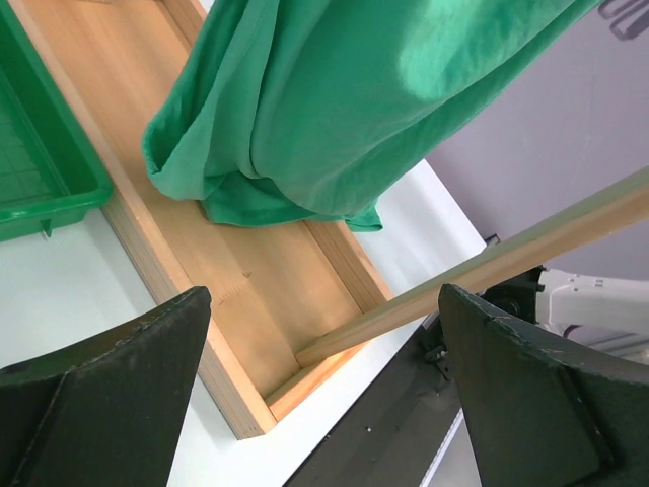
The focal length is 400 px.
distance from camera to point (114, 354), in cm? around 8.4 cm
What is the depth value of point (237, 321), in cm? around 41.4 cm
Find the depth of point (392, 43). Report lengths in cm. around 20.2 cm
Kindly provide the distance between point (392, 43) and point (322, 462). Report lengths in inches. around 15.2 in
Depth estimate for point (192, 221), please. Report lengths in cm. around 43.6 cm
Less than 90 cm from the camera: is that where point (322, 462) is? yes
